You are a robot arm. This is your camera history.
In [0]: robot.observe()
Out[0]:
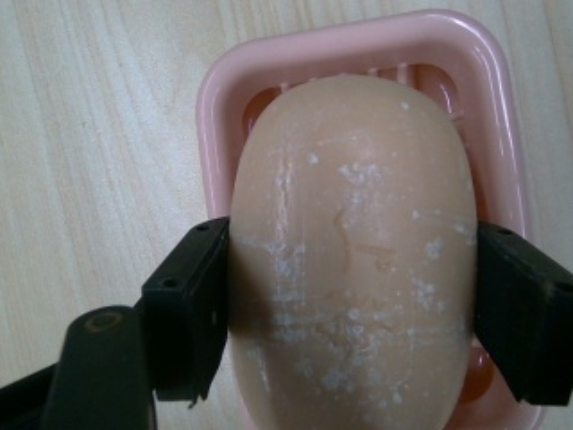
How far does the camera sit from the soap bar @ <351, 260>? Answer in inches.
2.8
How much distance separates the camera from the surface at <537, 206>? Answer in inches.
5.0
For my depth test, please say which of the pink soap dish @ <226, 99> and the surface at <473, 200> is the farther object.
pink soap dish @ <226, 99>
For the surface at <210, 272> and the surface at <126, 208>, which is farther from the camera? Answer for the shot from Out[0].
surface at <126, 208>
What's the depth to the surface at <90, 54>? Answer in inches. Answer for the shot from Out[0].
5.7
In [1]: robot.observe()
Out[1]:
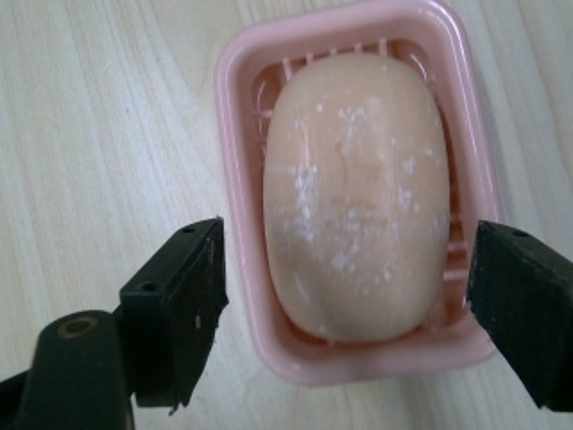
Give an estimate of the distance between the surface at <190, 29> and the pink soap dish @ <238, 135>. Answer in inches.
2.8
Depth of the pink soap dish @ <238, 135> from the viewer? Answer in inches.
5.2
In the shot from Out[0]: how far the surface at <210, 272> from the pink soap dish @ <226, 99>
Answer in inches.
2.1
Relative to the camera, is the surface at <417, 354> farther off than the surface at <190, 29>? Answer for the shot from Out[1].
no
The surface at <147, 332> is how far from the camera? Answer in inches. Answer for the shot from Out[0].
2.6
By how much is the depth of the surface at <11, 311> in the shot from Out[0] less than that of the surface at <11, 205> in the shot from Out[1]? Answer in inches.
1.1
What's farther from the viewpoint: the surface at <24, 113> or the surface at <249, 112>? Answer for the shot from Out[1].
surface at <24, 113>
